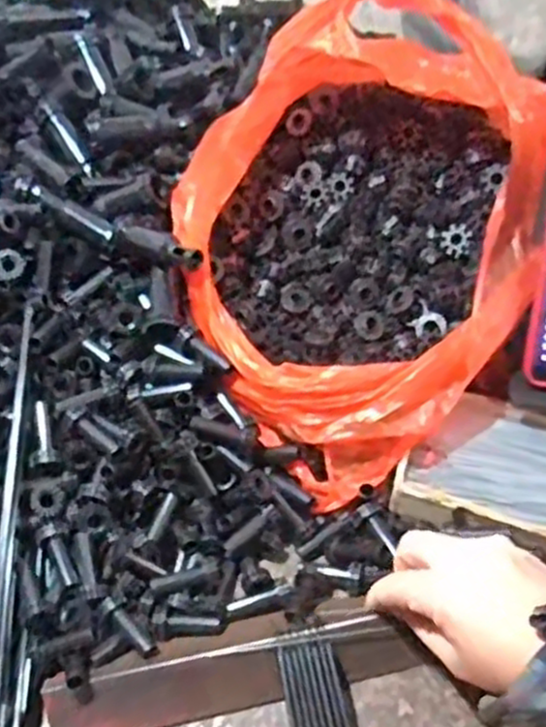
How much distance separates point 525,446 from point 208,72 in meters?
0.345

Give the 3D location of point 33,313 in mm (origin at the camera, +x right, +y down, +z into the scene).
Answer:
(-145, -29, 465)

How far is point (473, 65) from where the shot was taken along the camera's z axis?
0.468 meters

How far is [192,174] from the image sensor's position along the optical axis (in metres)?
0.508

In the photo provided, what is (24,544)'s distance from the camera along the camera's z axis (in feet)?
1.371

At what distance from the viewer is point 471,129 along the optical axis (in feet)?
1.700

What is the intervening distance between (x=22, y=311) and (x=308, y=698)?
28.2 cm

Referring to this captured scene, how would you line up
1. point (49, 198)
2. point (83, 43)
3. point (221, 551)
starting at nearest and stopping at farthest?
point (221, 551)
point (49, 198)
point (83, 43)

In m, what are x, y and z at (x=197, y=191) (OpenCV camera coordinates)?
(-0.048, -0.106, 0.499)

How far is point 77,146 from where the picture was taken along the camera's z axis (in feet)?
1.751

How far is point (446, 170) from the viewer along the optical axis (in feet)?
1.720

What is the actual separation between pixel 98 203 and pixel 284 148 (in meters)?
0.137

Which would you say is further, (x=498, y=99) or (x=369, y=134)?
(x=369, y=134)

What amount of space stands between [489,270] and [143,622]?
27.9 cm

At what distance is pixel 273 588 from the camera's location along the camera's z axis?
1.403ft

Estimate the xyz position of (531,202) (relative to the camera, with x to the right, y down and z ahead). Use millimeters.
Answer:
(149, -90, 465)

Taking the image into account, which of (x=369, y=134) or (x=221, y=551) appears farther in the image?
(x=369, y=134)

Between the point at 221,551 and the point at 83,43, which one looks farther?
the point at 83,43

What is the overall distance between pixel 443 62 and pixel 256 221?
146 millimetres

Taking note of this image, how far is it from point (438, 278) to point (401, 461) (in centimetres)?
11.6

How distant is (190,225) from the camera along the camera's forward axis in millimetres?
498

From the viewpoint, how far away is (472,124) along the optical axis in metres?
0.517

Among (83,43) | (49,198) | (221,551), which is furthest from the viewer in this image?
(83,43)
